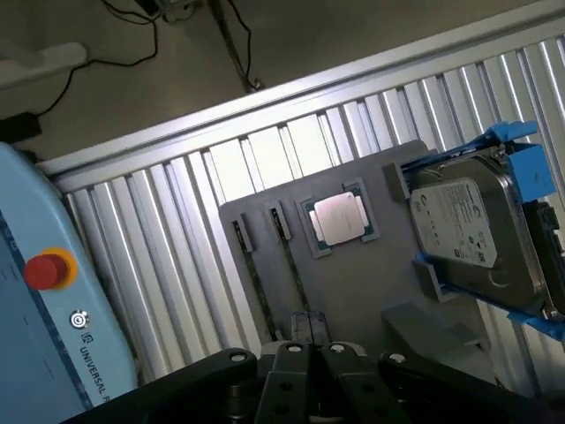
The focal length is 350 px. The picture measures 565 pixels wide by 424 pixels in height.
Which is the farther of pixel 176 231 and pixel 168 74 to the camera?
pixel 168 74

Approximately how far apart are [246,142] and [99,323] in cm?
21.4

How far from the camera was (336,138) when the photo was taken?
0.34 meters

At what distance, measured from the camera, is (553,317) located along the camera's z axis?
0.18m

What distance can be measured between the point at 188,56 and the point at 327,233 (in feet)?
3.68

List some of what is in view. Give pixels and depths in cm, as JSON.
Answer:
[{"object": "grey holder", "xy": [354, 283], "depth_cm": 33.0}, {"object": "blue teach pendant", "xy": [44, 301], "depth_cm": 30.4}, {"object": "ram", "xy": [292, 258], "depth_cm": 33.1}, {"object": "hard drive", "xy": [473, 232], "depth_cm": 22.6}, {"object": "square silver processor chip", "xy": [342, 217], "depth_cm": 31.6}]

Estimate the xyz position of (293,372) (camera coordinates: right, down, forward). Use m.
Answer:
(0.003, 0.042, 0.092)

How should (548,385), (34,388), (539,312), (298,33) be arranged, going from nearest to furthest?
(539,312) → (34,388) → (548,385) → (298,33)

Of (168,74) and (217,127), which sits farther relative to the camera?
(168,74)

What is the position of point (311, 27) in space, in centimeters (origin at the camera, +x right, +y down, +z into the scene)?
(10.0, -64.3, 117.9)

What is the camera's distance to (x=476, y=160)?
0.650 ft

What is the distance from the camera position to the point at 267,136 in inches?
13.38

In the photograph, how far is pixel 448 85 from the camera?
0.34 metres

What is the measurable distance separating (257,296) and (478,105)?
11.17 inches

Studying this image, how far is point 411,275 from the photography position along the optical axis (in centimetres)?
32.9

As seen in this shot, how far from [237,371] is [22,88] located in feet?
5.03

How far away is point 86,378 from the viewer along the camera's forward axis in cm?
30.8

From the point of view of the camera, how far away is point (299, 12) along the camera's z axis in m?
1.18
